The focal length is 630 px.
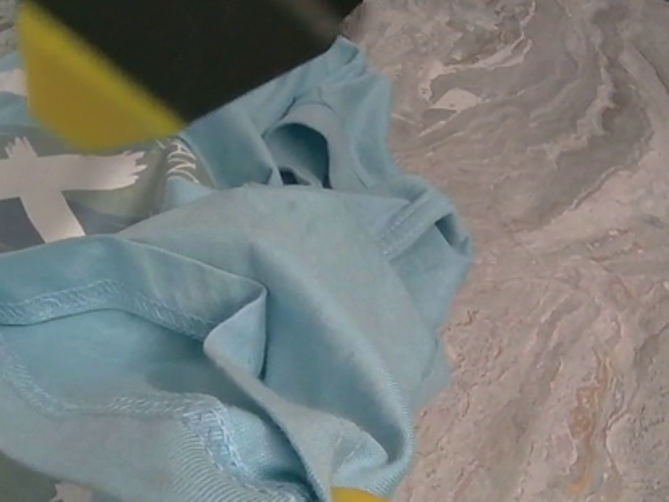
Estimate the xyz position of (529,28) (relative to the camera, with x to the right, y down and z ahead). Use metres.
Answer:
(0.145, -0.165, 0.487)

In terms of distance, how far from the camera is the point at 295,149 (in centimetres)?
34.1

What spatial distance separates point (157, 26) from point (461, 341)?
0.746ft

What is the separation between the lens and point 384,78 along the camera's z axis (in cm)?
38.6

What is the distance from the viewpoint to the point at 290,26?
4.61 inches

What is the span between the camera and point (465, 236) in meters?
0.30

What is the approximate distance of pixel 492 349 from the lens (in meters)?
0.30

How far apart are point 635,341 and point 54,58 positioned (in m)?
0.30

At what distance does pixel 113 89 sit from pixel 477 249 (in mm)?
255

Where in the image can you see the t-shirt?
[315, 339]

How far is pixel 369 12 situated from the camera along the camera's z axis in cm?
46.8

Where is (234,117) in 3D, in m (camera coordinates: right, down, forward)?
(-0.051, -0.067, 0.322)

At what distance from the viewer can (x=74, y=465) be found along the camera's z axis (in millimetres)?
79

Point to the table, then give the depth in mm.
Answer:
(589, 226), 366 mm

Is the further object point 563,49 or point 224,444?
point 563,49

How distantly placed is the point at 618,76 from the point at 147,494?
478mm

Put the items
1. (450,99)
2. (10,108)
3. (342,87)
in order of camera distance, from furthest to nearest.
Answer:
(450,99) → (342,87) → (10,108)

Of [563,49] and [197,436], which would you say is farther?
[563,49]

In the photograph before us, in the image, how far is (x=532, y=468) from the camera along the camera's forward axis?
268mm
